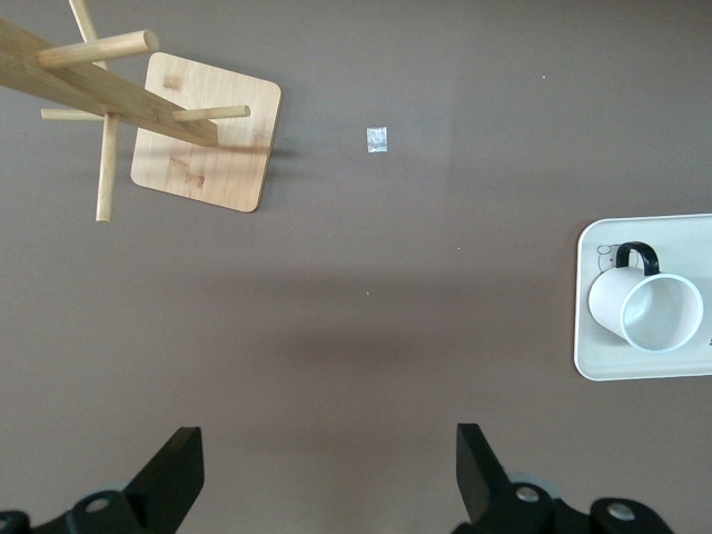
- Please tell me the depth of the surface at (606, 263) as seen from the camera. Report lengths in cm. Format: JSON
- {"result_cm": 56.0}
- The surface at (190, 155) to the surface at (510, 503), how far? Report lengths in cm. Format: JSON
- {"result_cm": 53.2}
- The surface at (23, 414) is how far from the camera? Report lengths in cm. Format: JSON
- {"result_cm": 59.7}
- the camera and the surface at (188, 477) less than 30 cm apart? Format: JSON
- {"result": true}
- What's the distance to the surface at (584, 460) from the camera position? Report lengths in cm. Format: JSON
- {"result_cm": 61.1}
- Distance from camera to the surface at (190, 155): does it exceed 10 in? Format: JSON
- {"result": true}
